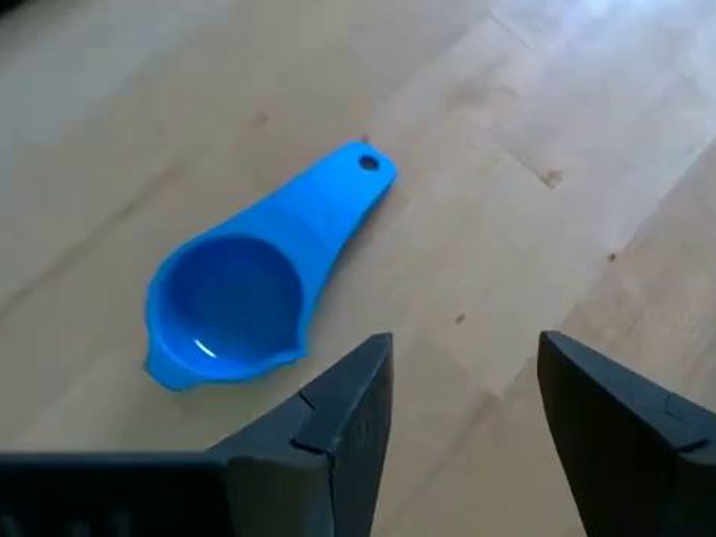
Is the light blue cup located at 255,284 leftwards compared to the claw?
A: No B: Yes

B

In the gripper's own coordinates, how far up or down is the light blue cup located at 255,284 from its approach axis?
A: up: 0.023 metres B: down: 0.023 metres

B

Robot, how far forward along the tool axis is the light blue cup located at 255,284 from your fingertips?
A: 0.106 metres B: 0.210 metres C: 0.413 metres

A

